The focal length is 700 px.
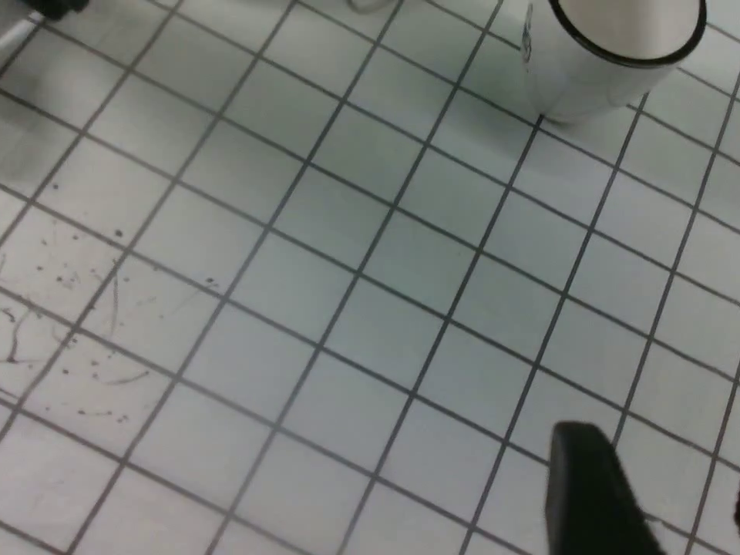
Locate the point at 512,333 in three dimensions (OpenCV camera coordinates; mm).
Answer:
(69, 27, 335)

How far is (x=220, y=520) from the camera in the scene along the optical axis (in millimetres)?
296

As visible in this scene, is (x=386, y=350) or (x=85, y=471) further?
(x=386, y=350)

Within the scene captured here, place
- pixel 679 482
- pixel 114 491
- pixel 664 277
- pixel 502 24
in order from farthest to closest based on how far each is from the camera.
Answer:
pixel 502 24 > pixel 664 277 > pixel 679 482 > pixel 114 491

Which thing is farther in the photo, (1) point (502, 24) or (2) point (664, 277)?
(1) point (502, 24)

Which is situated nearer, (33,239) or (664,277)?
(33,239)

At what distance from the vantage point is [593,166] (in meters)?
0.369

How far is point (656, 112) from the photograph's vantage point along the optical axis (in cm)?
38.4

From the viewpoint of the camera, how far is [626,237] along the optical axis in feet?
1.175

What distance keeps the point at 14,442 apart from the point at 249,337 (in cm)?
10.1

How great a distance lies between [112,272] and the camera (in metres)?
0.322

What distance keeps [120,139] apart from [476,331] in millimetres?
191

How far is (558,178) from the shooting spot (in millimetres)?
364

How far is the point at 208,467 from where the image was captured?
301 millimetres

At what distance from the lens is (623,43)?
0.324m

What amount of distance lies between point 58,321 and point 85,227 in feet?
0.145

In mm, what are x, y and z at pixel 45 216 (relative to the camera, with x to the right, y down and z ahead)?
(-144, -27, 327)

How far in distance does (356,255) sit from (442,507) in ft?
0.404

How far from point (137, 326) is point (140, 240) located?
0.040 metres

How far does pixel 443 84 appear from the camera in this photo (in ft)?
1.224

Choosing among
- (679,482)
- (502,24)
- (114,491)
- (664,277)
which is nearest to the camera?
(114,491)

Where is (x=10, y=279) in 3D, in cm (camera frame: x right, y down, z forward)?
(-15.5, 0.1, 31.6)

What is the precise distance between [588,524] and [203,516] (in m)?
0.242
